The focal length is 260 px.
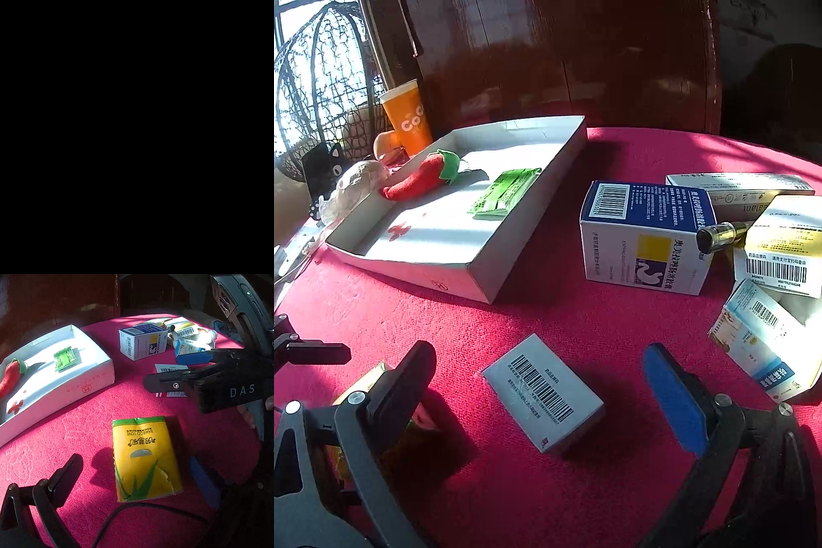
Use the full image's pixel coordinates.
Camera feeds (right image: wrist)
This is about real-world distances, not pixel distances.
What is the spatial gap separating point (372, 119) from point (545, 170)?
2.936 ft

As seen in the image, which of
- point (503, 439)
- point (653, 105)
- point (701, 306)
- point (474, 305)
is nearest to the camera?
point (503, 439)

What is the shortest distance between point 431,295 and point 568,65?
15.72 inches

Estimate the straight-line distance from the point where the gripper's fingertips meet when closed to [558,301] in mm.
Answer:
46

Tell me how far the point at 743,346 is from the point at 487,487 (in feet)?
0.49

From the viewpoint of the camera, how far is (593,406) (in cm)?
9.3

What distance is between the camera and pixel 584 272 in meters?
0.18

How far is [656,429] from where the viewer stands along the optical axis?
10.5 cm

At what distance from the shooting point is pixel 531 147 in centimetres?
35.9

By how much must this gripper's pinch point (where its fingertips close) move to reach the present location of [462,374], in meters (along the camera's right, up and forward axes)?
(-0.049, -0.025, 0.017)

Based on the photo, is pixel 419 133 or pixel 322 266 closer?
pixel 322 266

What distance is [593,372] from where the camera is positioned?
0.438 feet

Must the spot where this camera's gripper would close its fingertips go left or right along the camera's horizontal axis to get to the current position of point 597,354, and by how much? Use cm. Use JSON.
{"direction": "right", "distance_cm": 3.2}

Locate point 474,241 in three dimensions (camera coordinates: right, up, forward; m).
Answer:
(-0.066, 0.030, 0.226)

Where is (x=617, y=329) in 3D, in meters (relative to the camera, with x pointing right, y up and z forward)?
(0.042, -0.033, 0.148)

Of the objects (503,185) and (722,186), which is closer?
(722,186)

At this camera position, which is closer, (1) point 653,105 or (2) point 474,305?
(2) point 474,305

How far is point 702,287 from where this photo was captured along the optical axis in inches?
6.05

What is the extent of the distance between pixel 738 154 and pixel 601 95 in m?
0.24

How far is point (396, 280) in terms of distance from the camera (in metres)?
0.22

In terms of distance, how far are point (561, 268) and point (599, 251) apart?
0.143 feet

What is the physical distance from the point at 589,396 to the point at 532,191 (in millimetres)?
160

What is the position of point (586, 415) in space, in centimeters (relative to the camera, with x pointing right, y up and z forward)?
(1.6, -5.6, 9.1)

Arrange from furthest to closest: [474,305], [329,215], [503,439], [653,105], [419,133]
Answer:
1. [419,133]
2. [653,105]
3. [329,215]
4. [474,305]
5. [503,439]

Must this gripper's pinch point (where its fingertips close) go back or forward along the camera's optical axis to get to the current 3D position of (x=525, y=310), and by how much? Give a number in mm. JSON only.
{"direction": "forward", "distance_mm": 42}

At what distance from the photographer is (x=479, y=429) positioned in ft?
0.40

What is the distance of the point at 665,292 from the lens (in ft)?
0.52
